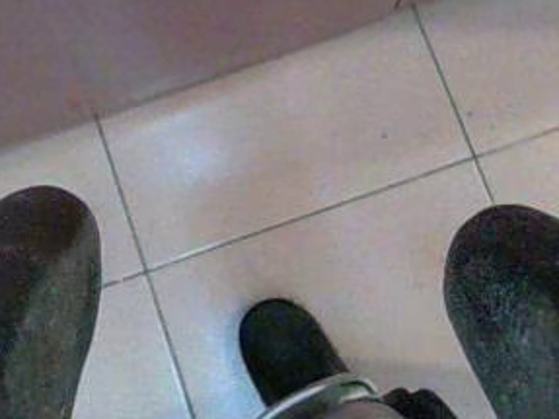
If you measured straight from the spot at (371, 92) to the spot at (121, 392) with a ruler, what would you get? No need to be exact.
0.34 meters
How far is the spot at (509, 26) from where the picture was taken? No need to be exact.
0.70 meters
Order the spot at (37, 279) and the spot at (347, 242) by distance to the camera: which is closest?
the spot at (37, 279)
